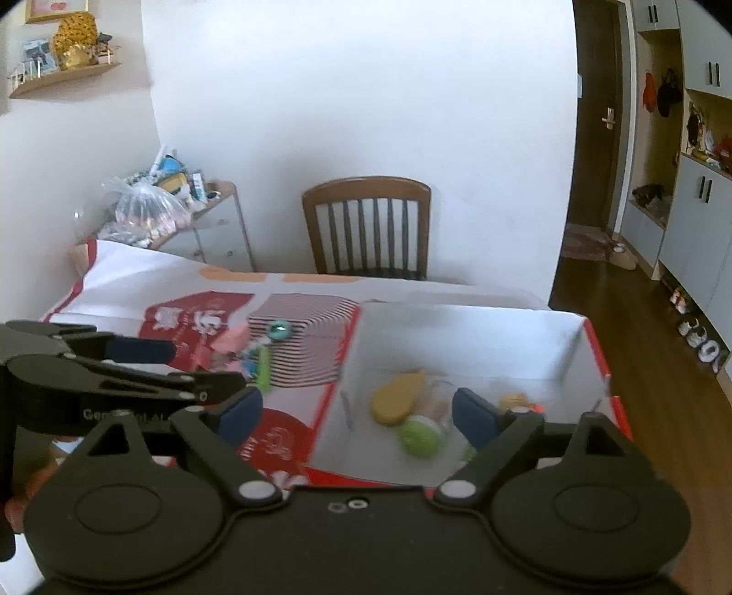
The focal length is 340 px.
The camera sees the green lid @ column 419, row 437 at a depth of 32 cm.
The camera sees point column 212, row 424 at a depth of 9 cm.
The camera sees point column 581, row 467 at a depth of 6 cm.
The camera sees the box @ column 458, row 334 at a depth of 39 cm.
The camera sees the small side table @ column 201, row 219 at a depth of 106 cm.
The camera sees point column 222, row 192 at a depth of 120 cm.
